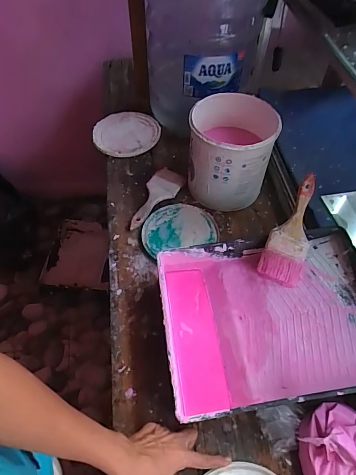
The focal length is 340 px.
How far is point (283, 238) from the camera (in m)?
0.60
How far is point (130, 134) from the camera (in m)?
0.90
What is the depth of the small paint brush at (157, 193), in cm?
77.7
